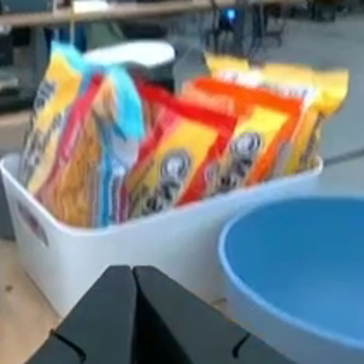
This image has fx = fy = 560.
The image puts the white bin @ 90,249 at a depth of 12 inches.
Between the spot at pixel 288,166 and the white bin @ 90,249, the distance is 6 inches.
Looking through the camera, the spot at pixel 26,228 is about 14 inches away.
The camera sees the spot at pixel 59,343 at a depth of 3 inches.
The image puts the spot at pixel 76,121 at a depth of 13 inches.
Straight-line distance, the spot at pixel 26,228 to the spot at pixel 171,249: 4 inches.
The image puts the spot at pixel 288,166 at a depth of 15 inches.
